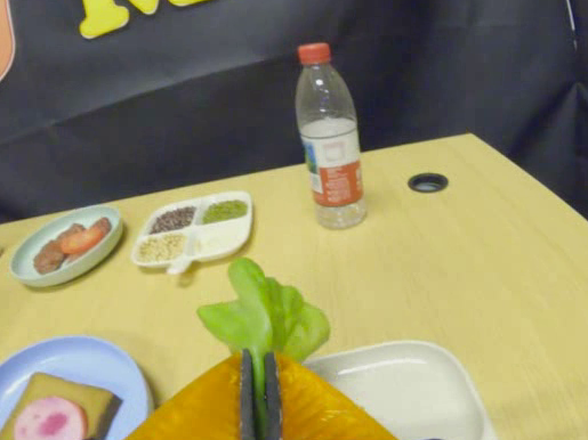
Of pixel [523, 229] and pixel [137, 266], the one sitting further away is pixel [137, 266].
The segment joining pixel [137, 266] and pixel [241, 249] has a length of 14 centimeters.
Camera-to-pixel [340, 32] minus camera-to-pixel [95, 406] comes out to 40 centimeters.
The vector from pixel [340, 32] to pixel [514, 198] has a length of 48 centimeters.
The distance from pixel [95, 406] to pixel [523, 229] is 46 centimeters.
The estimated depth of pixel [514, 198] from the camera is 42 centimeters.
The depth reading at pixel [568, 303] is 25 centimeters.
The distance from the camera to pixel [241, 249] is 45 centimeters.
